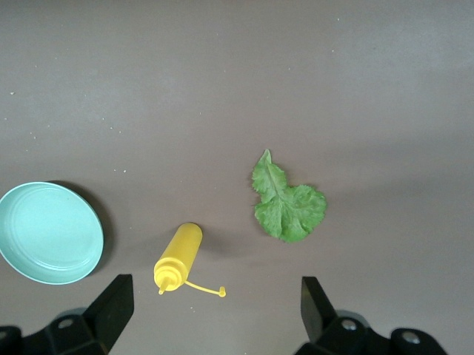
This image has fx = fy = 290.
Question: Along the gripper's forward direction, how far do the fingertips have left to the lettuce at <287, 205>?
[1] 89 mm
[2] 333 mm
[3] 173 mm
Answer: 2

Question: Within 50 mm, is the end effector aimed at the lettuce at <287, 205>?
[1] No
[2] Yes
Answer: 1

